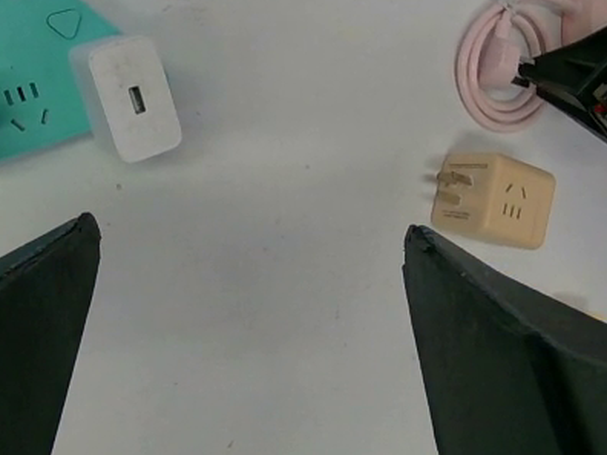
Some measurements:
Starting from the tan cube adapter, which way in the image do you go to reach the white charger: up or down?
Up

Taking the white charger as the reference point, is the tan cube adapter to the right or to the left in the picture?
Right

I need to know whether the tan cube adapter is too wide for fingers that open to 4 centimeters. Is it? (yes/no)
Yes

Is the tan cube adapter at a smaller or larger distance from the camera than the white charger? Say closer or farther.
Farther

